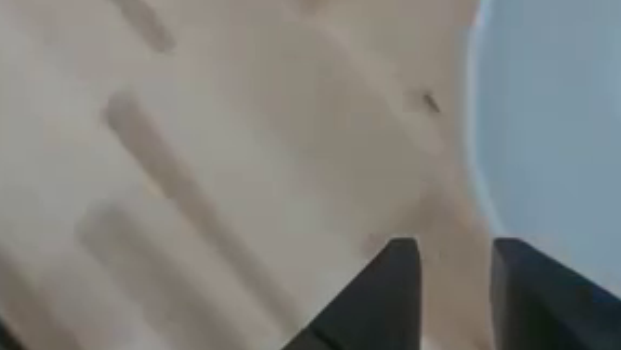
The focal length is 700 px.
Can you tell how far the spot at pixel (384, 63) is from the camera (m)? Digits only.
0.235
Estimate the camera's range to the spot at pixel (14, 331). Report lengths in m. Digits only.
0.301
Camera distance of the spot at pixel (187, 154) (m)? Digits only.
0.262
